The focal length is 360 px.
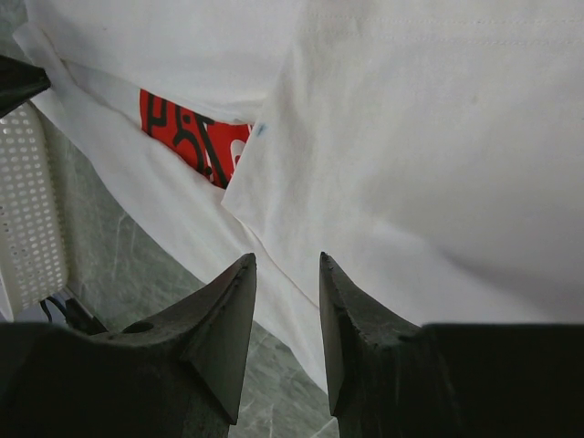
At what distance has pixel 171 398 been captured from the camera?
60 millimetres

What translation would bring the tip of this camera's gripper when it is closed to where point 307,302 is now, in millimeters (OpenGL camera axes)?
(11, -37, -84)

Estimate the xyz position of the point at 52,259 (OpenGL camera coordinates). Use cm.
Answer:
(-36.0, -6.2, -51.8)

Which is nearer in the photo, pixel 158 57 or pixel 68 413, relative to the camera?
pixel 68 413

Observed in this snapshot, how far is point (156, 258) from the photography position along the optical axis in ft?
1.172

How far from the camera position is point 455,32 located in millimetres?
140

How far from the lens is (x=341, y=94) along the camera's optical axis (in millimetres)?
179

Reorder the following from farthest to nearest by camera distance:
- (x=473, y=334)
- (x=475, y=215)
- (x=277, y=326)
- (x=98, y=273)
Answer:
1. (x=98, y=273)
2. (x=277, y=326)
3. (x=475, y=215)
4. (x=473, y=334)

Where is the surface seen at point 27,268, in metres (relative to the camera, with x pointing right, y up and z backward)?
(-0.376, -0.071, -0.490)

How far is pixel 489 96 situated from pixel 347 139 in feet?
0.221

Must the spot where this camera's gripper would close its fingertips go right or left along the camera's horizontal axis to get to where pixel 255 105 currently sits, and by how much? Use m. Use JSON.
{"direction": "left", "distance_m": 0.022}

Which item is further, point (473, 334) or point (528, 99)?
point (528, 99)

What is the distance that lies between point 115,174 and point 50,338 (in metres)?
0.362

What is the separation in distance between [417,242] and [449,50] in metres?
0.085

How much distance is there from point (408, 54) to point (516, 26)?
40 millimetres

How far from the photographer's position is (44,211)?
48.5 centimetres

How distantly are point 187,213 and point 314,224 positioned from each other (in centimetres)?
12.9

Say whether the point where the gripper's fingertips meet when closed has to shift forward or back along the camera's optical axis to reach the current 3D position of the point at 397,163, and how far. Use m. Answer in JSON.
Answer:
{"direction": "forward", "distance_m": 0.021}

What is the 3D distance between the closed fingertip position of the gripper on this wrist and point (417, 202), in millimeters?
69

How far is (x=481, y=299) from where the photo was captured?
16.2 cm

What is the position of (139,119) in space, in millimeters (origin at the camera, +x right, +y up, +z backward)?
(-137, 84, -304)

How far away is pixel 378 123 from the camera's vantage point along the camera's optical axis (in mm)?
171

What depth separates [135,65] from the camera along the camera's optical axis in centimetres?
28.6

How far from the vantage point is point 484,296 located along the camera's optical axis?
0.528 feet

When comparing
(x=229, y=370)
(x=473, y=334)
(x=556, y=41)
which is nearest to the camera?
(x=473, y=334)

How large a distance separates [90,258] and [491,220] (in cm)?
49.6

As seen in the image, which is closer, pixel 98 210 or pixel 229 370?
pixel 229 370
